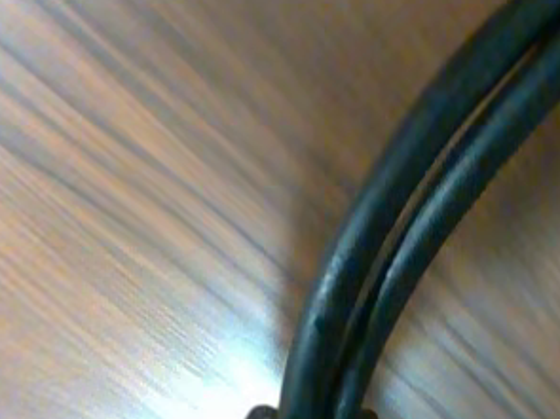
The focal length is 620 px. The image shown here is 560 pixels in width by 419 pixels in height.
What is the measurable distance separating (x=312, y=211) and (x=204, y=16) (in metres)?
0.031

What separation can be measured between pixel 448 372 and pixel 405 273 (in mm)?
23

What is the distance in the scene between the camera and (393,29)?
0.079 m

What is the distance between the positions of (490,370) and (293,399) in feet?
0.105

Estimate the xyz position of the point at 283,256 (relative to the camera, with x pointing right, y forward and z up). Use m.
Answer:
(0.001, 0.094, -0.007)

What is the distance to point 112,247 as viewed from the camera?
9.8cm

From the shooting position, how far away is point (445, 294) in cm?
9.2

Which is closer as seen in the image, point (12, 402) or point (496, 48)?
point (496, 48)

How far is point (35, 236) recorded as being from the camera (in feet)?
0.324

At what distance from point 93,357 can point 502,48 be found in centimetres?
8.1

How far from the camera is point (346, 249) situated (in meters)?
0.085

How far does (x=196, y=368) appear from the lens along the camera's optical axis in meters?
0.104

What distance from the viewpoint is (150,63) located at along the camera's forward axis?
86 mm

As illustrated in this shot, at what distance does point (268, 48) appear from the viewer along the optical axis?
8.2 cm

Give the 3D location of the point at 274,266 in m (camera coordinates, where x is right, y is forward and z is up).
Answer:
(-0.001, 0.095, -0.009)

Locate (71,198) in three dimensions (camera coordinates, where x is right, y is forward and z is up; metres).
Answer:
(-0.031, 0.095, 0.002)

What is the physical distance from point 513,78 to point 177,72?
0.044 metres

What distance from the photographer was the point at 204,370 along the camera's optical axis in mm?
104

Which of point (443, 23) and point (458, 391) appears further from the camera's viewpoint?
point (458, 391)

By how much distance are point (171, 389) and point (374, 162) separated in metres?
0.054

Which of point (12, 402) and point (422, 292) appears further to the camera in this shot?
point (12, 402)
